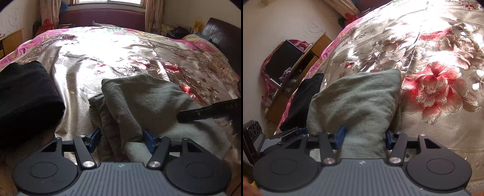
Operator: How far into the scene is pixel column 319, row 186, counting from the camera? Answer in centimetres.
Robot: 3.7
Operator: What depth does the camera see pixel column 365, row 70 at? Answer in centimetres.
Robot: 27.9
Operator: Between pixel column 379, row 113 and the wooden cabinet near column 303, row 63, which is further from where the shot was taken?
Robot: wooden cabinet near column 303, row 63
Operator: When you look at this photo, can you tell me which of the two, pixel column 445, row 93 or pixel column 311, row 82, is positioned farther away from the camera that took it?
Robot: pixel column 311, row 82
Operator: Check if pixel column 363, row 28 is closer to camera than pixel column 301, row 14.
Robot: yep
